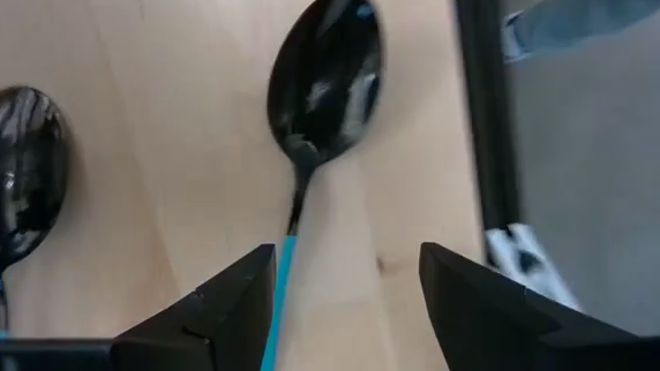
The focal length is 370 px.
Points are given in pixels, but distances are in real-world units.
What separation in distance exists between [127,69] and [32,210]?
63 millimetres

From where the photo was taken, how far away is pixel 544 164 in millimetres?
934

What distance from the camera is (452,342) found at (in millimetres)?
86

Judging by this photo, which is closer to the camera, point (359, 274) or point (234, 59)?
point (234, 59)

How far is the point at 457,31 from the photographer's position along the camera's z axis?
0.536ft

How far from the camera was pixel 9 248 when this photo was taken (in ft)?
0.42

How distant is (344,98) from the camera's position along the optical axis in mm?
144

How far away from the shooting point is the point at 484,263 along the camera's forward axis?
184mm

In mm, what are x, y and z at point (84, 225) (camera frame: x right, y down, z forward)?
(-102, 17, 151)

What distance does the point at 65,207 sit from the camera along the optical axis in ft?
0.49

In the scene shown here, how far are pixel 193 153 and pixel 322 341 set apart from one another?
10.6 centimetres

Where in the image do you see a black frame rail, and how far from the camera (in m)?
(482,113), 0.172 m

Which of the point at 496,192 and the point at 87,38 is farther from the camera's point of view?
the point at 496,192

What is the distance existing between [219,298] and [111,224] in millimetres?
109

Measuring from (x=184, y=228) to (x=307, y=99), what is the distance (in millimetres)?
76

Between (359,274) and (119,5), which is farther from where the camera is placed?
(359,274)

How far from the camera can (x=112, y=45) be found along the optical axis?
0.467 ft

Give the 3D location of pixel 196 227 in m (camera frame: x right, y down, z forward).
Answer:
(-0.058, 0.018, 0.159)
